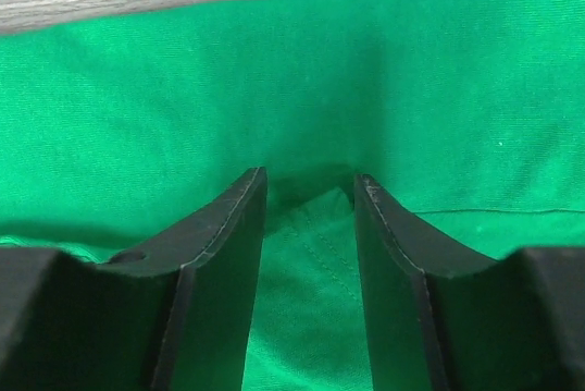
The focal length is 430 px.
How far are the fingers' ends from the green cloth at pixel x=494, y=87?
A. 7.1 cm
B. 11.3 cm
C. 18.1 cm
D. 4.5 cm
-> A
